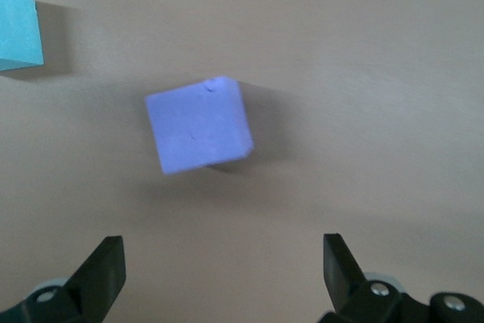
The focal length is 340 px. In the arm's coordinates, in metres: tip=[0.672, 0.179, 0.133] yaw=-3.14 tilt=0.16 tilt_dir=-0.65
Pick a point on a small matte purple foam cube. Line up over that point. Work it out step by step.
Small matte purple foam cube: pixel (199, 119)
Where the gripper would land: (253, 179)
Error right in the picture ≈ -0.033 m
Error up in the picture ≈ 0.055 m
Picture right, in the arm's axes = (cos(yaw), sin(yaw)) = (cos(-3.14), sin(-3.14)) = (-1.000, -0.002)
Picture up, in the arm's axes = (-sin(yaw), cos(yaw)) = (0.002, -1.000)
Move = error right × picture right + error up × picture up = -0.033 × (-1.000, -0.002) + 0.055 × (0.002, -1.000) = (0.033, -0.055) m
Goal = tip + move = (0.672, 0.179) + (0.033, -0.055) = (0.705, 0.124) m
Distance to move = √(0.033² + (-0.055)²) = 0.064 m
Lined up before the move (within 0.02 m)? 0.064 ≥ 0.02, so no
